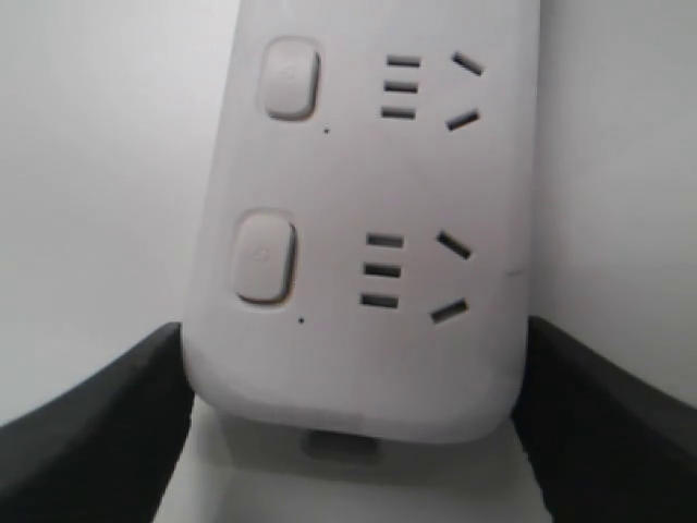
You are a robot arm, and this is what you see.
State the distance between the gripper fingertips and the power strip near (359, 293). 2.3 cm from the fingertips.
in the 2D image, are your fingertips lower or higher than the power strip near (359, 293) The fingertips are lower in the 2D image.
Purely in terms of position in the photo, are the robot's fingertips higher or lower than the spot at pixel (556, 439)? In the photo, the robot's fingertips appear higher than the spot at pixel (556, 439).
